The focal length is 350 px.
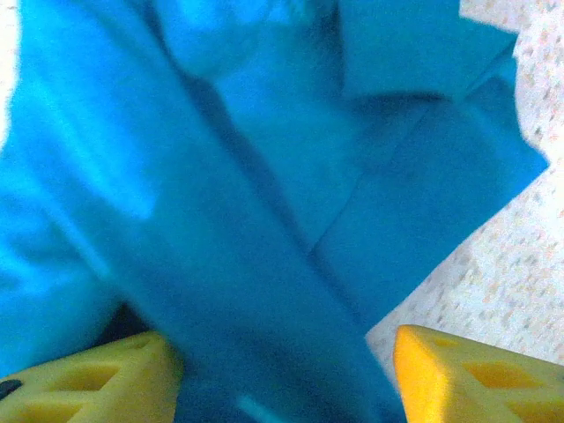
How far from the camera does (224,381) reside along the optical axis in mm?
90

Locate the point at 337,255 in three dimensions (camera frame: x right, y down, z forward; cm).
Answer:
(1.9, 1.4, 12.1)

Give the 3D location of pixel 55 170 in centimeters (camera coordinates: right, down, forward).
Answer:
(-5.1, -1.0, 7.6)

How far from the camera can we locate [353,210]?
0.121 meters

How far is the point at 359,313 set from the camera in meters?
0.125

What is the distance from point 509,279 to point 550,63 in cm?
10.0

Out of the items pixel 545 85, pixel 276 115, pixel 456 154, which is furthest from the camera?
pixel 545 85

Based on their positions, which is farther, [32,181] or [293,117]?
[293,117]

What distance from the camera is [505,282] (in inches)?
5.89

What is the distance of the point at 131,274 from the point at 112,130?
0.109 feet

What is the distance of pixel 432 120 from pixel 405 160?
1.9 centimetres

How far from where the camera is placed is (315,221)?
11.9 cm

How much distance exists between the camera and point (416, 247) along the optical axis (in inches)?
4.90

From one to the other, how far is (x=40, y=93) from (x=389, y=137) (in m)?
0.102

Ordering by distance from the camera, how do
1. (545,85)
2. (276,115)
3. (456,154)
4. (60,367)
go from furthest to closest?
(545,85) → (456,154) → (276,115) → (60,367)

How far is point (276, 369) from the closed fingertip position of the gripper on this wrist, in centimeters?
0.9

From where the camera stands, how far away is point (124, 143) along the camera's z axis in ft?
0.260

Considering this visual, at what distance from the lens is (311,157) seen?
117mm

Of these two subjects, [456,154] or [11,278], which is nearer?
[11,278]

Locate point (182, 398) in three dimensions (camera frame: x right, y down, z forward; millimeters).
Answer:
(-27, 49, 92)

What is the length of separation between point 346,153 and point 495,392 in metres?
0.081

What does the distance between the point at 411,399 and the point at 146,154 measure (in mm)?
86

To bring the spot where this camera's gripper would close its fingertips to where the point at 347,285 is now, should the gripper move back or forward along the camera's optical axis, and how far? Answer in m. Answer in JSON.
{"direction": "forward", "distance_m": 0.030}

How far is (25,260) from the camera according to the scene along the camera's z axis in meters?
0.075

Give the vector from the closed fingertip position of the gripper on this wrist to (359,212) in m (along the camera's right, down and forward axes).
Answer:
(0.025, -0.035, 0.028)

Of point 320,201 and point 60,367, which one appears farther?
point 320,201

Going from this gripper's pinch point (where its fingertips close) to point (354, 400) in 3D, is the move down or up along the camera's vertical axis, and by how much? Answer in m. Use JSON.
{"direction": "down", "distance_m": 0.023}
